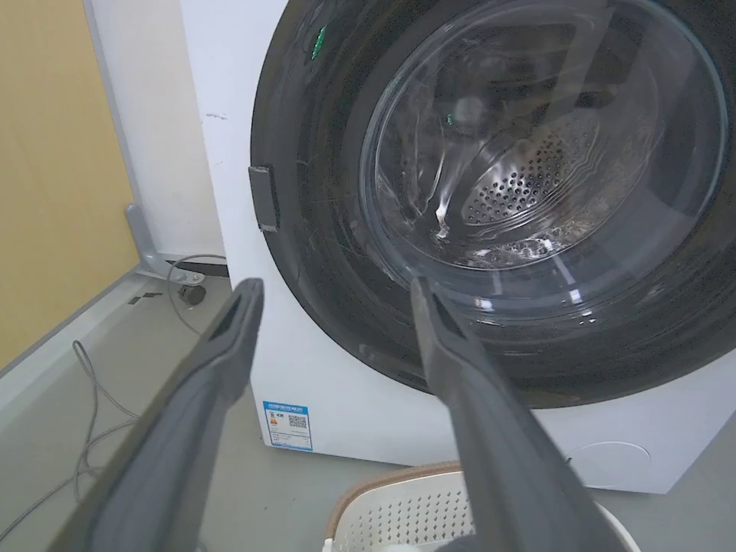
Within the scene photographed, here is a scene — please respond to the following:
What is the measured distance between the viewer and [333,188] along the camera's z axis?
0.356m

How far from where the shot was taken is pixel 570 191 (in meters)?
0.387

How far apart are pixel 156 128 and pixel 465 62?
833 mm

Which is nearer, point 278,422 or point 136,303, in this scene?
point 278,422

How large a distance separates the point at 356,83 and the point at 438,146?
104 millimetres

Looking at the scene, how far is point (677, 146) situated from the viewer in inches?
12.96

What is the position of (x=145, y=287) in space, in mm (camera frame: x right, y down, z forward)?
(-641, 35, 1029)

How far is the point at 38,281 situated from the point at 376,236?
75.8 centimetres

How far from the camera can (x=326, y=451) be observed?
0.584 meters

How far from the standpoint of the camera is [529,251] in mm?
418

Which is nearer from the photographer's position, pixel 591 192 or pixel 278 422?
pixel 591 192

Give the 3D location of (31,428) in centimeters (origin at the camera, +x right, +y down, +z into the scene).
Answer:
(-62.8, 28.8, 64.3)

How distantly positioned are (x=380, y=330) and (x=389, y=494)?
0.204 m

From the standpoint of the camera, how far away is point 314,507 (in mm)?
548

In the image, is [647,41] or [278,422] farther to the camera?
[278,422]

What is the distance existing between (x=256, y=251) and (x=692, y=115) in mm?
412

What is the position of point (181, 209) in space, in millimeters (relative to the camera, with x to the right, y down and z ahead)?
(-511, -180, 980)

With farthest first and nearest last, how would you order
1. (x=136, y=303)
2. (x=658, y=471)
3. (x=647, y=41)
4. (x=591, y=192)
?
(x=136, y=303) → (x=658, y=471) → (x=591, y=192) → (x=647, y=41)

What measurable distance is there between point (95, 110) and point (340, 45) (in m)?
0.809

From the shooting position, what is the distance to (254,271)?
16.16 inches

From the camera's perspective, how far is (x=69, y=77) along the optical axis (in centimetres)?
71.2

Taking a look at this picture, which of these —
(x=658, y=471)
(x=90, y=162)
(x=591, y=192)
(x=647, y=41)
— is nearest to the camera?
(x=647, y=41)

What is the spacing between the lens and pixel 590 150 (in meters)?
0.362
